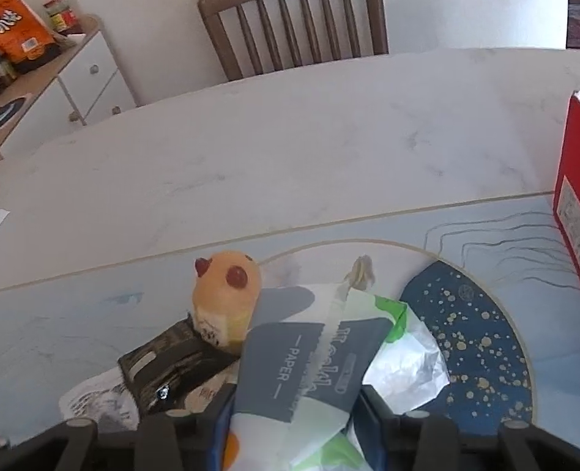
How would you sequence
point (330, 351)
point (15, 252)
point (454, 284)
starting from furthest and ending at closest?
point (15, 252), point (454, 284), point (330, 351)

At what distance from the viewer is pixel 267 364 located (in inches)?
5.13

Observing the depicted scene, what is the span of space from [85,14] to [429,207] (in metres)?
1.17

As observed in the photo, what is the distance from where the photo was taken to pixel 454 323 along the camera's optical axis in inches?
11.07

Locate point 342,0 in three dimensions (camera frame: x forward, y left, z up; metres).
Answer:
(1.055, -0.130, 0.609)

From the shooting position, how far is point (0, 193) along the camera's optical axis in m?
0.59

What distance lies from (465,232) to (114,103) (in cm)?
108.4

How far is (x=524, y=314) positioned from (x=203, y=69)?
1.17 meters

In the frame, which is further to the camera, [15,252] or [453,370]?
[15,252]

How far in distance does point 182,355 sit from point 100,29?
1129 millimetres

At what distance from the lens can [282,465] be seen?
10.3 centimetres

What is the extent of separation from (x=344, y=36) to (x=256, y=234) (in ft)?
3.05

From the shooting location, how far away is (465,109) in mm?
442

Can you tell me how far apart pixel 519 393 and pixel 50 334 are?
0.38 m

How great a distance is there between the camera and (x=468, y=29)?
1.12m

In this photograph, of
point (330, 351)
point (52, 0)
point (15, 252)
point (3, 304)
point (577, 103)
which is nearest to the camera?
point (330, 351)

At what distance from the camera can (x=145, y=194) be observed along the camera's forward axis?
467 mm

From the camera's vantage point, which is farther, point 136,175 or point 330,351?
point 136,175

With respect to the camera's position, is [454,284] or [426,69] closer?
[454,284]

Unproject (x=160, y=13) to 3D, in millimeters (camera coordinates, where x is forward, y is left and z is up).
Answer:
(1104, 351, 613)

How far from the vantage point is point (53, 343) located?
355 millimetres

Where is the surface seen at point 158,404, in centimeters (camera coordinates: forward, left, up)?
(26.6, 8.4, -10.5)

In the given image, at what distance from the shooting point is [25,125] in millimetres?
773
